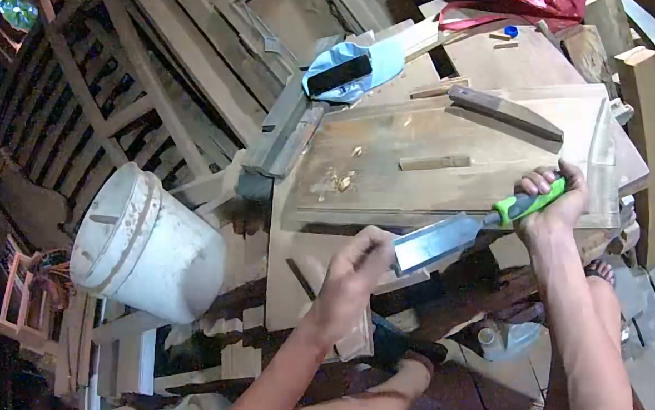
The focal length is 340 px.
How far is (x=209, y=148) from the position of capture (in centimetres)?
120.4

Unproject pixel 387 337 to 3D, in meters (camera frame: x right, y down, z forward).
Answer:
(0.114, 0.260, 0.627)

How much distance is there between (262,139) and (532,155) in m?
0.579

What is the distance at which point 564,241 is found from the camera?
302 mm

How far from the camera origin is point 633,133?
562 mm

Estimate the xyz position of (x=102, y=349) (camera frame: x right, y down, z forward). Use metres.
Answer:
(-0.885, 0.566, 1.034)

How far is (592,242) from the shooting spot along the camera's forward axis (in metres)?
0.470

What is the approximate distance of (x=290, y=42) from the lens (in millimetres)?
989

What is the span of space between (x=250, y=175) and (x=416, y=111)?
0.430 metres

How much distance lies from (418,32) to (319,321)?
0.718 metres

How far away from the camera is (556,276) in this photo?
29.2 centimetres

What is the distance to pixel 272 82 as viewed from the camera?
0.983 meters

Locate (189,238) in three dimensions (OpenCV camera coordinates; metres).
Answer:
(-0.292, 0.072, 0.679)

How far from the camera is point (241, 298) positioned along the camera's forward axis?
73.4 cm

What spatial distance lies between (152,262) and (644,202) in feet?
3.800

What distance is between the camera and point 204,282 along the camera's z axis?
0.713m
